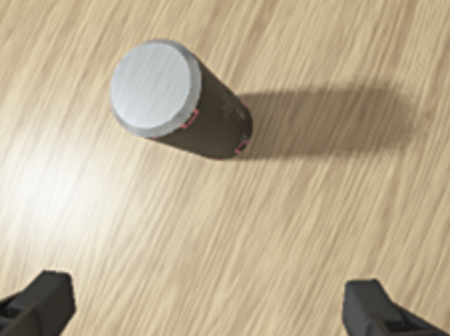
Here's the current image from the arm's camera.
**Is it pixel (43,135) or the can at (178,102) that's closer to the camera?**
can at (178,102)

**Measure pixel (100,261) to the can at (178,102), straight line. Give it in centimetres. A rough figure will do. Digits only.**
21

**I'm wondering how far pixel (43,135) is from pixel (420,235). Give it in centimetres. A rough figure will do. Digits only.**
34

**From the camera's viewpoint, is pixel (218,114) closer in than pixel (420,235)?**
Yep

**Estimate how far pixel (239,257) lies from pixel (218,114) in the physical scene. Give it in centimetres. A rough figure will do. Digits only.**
13

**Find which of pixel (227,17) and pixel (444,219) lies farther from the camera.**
pixel (227,17)

